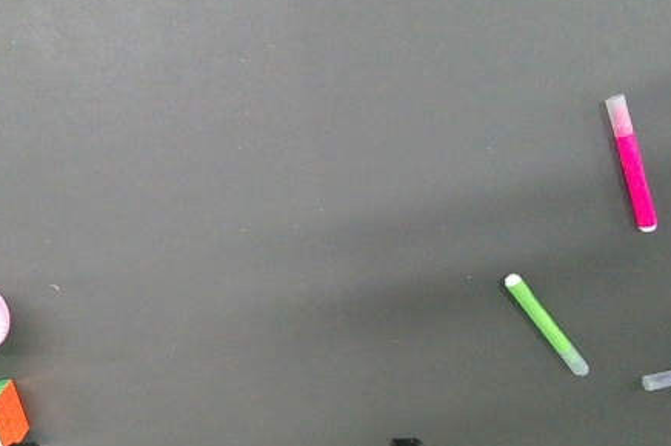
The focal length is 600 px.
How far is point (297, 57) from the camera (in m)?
0.521
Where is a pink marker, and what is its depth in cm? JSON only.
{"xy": [631, 163], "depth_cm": 53.6}
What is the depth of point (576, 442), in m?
0.626
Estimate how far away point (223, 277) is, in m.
0.577
